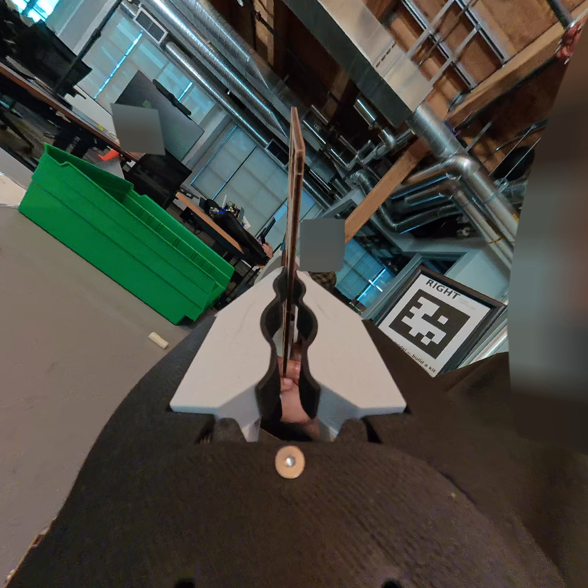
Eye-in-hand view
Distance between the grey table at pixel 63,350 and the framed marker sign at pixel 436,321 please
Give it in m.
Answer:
0.78 m
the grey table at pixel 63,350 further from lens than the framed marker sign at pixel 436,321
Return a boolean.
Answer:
false
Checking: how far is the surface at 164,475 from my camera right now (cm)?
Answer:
5 cm
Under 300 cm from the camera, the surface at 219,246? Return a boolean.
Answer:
true
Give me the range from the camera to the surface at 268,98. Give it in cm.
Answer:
427 cm
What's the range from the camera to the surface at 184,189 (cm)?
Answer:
399 cm
